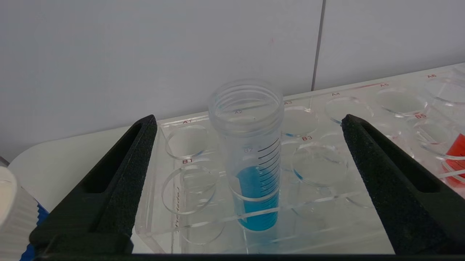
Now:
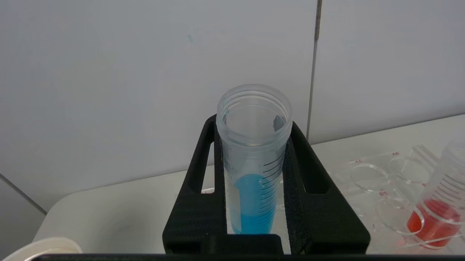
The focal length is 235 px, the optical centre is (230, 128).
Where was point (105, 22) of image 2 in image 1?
out of view
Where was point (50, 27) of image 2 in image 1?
out of view
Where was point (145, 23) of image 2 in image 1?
out of view
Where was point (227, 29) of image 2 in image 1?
out of view
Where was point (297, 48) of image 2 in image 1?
out of view
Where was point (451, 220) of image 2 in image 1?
out of view
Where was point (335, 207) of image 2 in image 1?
on the gripper
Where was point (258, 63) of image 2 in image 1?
out of view
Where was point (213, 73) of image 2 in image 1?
out of view
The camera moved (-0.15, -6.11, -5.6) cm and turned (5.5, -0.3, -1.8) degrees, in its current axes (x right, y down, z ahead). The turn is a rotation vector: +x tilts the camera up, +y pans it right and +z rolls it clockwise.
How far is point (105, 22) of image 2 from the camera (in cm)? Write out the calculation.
In image 1: out of view, so can't triangulate
Depth ~ 21.9 cm
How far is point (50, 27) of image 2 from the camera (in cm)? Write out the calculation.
In image 1: out of view, so can't triangulate
Depth ~ 21.5 cm
